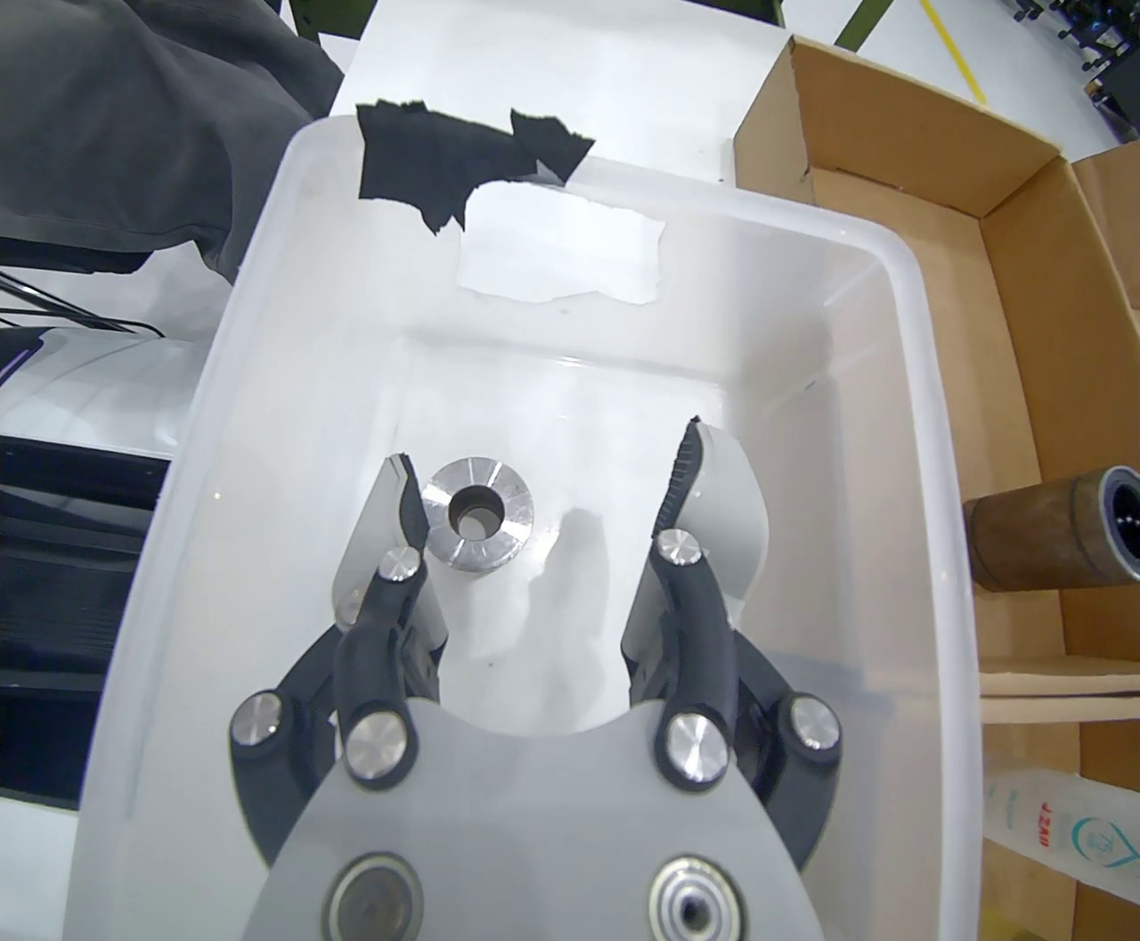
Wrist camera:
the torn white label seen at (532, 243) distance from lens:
15.0 centimeters.
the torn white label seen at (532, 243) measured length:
7.0 centimeters.
